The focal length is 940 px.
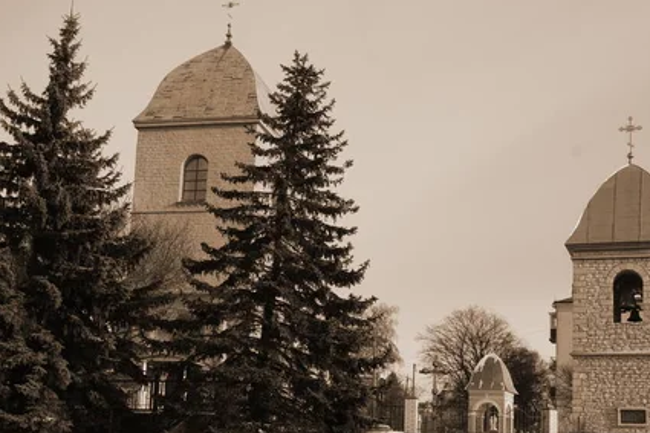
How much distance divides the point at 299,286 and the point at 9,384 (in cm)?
612

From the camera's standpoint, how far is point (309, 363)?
19.1m

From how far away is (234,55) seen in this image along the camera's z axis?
114 ft

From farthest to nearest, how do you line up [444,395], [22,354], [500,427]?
[444,395]
[500,427]
[22,354]

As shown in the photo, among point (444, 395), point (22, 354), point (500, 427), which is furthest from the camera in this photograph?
point (444, 395)

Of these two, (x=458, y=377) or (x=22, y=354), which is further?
(x=458, y=377)

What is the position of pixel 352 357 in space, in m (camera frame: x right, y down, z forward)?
(0.57, 2.91, 19.40)

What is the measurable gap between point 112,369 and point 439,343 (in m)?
44.9

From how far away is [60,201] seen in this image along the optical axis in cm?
1901

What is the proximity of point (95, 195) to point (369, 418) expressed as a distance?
7437 mm

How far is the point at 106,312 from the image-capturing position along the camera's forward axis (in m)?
19.3

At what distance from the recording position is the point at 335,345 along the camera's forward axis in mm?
19278

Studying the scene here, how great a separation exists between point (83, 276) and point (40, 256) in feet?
4.01

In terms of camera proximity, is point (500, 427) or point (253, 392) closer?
point (253, 392)

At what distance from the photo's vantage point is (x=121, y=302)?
19318 millimetres

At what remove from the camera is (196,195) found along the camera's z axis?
33104mm

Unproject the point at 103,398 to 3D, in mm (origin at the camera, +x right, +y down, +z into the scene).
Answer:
(-4412, 3619, 18461)

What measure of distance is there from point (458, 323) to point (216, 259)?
4388cm

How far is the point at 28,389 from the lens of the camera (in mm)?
16942

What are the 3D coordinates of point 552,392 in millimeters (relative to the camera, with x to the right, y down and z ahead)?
(14465, 11176, 59866)

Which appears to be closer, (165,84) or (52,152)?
(52,152)

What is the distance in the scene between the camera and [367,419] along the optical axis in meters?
19.3

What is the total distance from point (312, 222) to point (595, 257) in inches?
539
